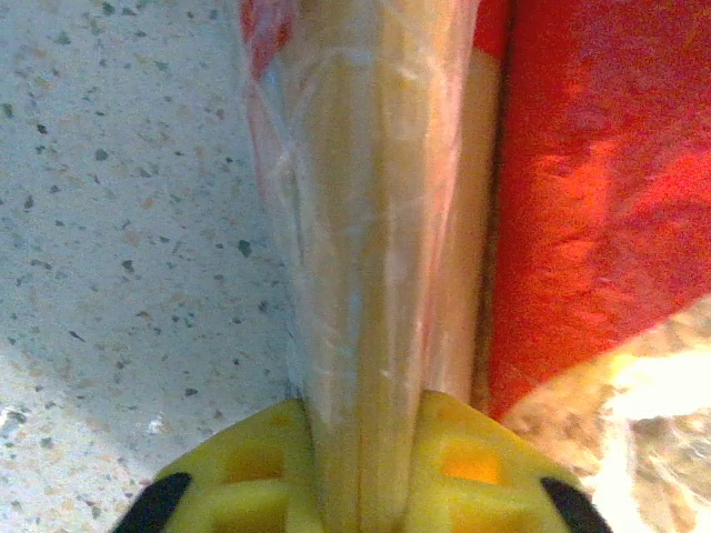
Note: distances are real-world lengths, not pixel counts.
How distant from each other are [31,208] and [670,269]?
0.446ft

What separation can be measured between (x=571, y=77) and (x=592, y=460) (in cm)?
8.4

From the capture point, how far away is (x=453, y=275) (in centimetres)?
9.6

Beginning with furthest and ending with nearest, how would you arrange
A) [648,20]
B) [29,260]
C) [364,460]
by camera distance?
[29,260] → [648,20] → [364,460]

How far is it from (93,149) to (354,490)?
0.092 m

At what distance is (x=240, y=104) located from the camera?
0.103 metres

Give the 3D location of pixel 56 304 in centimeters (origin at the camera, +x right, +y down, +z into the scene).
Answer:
(-7.0, 0.9, 10.1)

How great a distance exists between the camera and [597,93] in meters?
0.080

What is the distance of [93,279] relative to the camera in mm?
102

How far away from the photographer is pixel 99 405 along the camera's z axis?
0.106 m

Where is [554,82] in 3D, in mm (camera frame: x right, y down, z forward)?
(39, -35, 83)

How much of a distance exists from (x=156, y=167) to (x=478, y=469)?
0.092 metres

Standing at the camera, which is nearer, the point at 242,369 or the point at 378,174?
the point at 378,174

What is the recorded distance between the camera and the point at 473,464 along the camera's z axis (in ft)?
0.209

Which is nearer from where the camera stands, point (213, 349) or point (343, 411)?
point (343, 411)

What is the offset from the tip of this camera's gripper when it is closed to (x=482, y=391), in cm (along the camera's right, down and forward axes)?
(2.9, -0.4, 0.9)

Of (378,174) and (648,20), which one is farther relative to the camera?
(648,20)

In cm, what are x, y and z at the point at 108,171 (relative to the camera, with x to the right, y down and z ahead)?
(-5.7, -2.2, 9.9)

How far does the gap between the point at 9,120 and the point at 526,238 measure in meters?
0.114

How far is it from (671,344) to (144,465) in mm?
128

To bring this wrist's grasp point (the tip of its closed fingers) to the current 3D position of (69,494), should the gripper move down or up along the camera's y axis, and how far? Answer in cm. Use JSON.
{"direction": "down", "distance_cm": 2.3}

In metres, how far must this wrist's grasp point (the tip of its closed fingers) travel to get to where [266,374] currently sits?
0.033

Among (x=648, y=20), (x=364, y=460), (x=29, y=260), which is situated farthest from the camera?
(x=29, y=260)

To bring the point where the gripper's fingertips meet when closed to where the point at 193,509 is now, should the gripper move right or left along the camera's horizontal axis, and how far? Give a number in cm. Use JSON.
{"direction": "left", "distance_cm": 2.1}

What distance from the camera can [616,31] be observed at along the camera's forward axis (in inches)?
3.08

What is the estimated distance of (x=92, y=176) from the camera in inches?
3.88

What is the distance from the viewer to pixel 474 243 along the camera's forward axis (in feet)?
0.318
